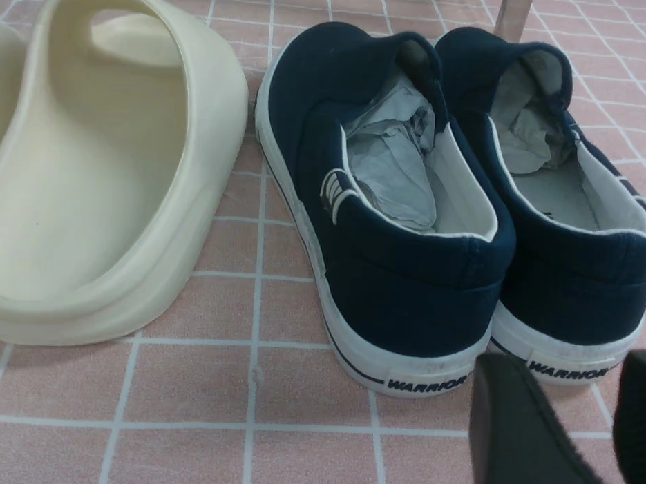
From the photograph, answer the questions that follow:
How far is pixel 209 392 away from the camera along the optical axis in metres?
0.253

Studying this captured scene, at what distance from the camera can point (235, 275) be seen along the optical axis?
0.302 metres

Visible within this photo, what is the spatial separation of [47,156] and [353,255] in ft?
0.544

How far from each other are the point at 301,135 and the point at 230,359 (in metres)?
0.110

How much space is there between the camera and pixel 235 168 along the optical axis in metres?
0.362

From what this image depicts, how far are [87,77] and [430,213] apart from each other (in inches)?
7.93

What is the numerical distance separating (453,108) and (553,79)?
4.6 centimetres

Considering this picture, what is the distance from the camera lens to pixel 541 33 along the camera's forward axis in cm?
54.7

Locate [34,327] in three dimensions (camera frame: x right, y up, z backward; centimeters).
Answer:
(-11.5, -3.4, -24.7)

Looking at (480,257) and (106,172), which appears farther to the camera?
(106,172)

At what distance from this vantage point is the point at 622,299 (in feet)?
0.785

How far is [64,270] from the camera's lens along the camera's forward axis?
10.47 inches

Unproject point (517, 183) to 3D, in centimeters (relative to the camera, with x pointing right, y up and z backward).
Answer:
(9.3, 2.8, -30.4)

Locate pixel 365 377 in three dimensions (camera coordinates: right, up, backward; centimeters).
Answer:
(1.7, -5.5, -25.6)

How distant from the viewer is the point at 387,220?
0.224 meters

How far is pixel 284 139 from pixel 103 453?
0.557 feet

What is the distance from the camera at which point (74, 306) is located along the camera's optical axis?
24.3 centimetres

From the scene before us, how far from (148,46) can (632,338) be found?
12.35 inches

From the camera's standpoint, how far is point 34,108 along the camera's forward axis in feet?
0.987

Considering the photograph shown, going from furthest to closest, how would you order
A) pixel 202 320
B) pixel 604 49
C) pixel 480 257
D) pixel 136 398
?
1. pixel 604 49
2. pixel 202 320
3. pixel 136 398
4. pixel 480 257

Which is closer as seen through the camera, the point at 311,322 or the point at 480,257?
the point at 480,257

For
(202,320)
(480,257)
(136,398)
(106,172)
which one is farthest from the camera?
(106,172)

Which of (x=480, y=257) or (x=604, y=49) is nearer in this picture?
(x=480, y=257)
